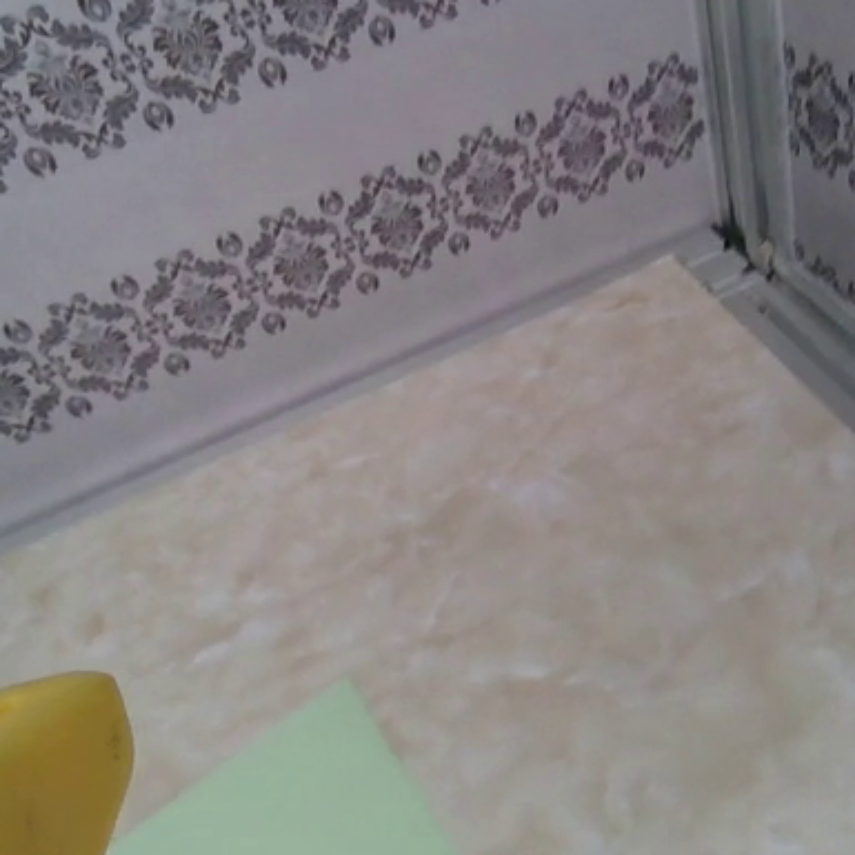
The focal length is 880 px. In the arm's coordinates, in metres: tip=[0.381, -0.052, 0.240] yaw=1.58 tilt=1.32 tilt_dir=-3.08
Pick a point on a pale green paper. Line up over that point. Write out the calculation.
Pale green paper: pixel (312, 820)
Where the gripper would land: below the picture
Error right in the picture ≈ -0.139 m
Error up in the picture ≈ 0.096 m
Picture right, in the arm's axes = (cos(yaw), sin(yaw)) = (cos(1.58), sin(1.58)) = (-0.009, 1.000)
Picture up, in the arm's axes = (-sin(yaw), cos(yaw)) = (-1.000, -0.009)
Move = error right * picture right + error up * picture up = -0.139 * (-0.009, 1.000) + 0.096 * (-1.000, -0.009) = (-0.095, -0.140) m
Goal = tip + move = (0.381, -0.052) + (-0.095, -0.140) = (0.286, -0.192) m
Distance to move = sqrt((-0.095)^2 + (-0.140)^2) = 0.169 m
Lined up already (within 0.02 m)? 0.169 >= 0.02, so no
